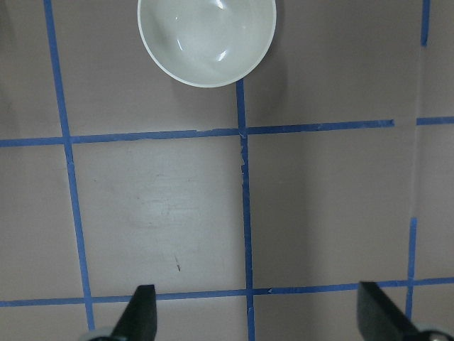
The move that takes the tool tip to the bowl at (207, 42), in its own frame, is 42 mm to the left, 192 mm up and 288 mm forward.
